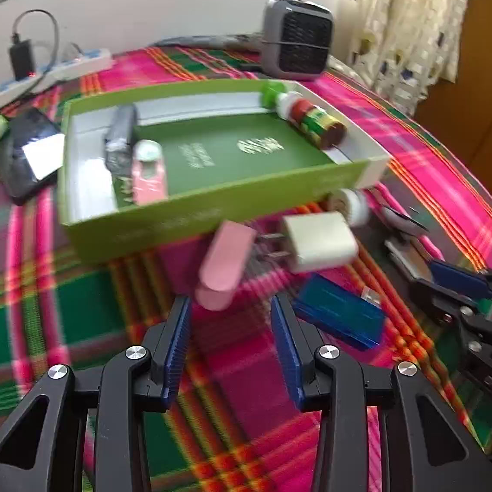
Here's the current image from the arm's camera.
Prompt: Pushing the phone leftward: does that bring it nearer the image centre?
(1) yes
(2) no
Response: (2) no

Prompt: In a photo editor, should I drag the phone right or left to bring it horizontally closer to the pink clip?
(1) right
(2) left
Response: (1) right

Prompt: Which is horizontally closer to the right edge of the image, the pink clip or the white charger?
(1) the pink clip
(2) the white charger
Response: (2) the white charger

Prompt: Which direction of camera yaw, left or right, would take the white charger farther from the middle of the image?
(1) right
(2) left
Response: (2) left

